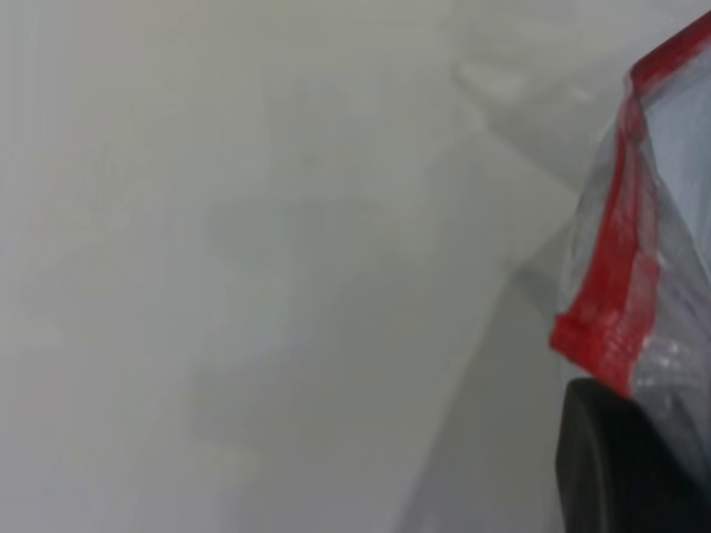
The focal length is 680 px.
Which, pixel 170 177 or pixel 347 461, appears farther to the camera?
pixel 170 177

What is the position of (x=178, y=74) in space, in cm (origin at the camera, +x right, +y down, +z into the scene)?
(-10.4, -11.3, 38.6)

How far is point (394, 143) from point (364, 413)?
0.15 meters

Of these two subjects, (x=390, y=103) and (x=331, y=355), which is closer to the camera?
(x=331, y=355)

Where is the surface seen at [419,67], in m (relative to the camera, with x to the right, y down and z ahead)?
(0.032, -0.118, 0.386)

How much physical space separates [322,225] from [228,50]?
136mm

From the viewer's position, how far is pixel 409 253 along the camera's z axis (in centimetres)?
32.3

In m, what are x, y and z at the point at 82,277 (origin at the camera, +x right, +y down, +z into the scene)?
(-0.130, 0.001, 0.318)

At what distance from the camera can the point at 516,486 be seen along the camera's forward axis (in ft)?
0.86

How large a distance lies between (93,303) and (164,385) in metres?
0.06

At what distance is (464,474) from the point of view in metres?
0.27

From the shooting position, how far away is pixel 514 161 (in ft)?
1.15

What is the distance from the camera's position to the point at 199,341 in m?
0.30

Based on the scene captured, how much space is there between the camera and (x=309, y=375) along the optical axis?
292 mm

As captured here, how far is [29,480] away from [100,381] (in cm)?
4.6

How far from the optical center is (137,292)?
31.5cm

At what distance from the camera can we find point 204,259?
32.3 centimetres

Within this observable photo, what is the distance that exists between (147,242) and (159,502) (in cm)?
12.4

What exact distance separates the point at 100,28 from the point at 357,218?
0.20 meters

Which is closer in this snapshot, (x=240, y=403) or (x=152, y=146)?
(x=240, y=403)

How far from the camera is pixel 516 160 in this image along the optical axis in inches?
13.79
